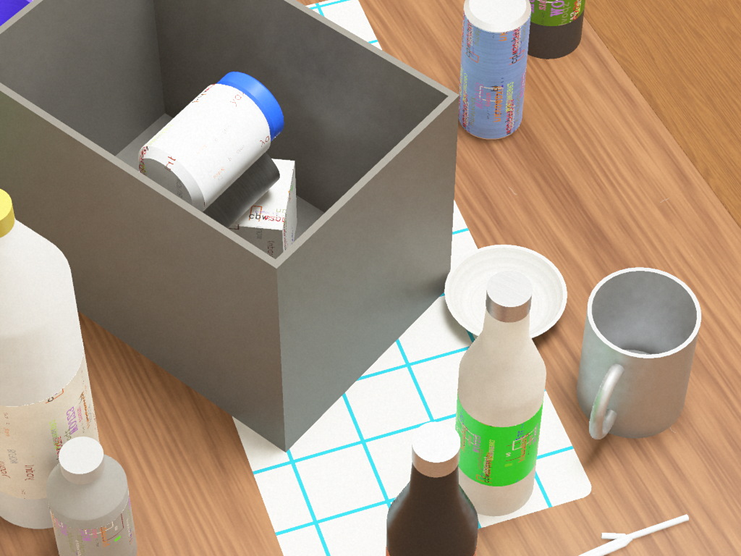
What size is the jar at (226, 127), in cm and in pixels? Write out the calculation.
Actual size ≈ 10.2 cm
Edges: (164, 187), (266, 89)
Size in pixels = sqrt((266 - 164)^2 + (187 - 89)^2) = 141 px
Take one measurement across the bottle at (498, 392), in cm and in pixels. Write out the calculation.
Actual size ≈ 5.9 cm
Edges: (457, 389), (543, 397)
Size in pixels = sqrt((543 - 457)^2 + (397 - 389)^2) = 86 px
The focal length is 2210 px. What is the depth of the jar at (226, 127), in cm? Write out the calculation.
Distance = focal length * actual size / size in pixels = 2210 * 10.2 / 141 = 159.9 cm
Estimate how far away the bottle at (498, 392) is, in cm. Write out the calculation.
Distance = focal length * actual size / size in pixels = 2210 * 5.9 / 86 = 151.6 cm
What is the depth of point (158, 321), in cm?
163.4
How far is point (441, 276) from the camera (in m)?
1.709
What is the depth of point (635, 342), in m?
1.682
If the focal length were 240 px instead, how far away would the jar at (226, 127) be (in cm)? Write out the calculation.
Distance = focal length * actual size / size in pixels = 240 * 10.2 / 141 = 17.4 cm
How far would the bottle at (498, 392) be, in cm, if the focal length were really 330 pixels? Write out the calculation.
Distance = focal length * actual size / size in pixels = 330 * 5.9 / 86 = 22.6 cm
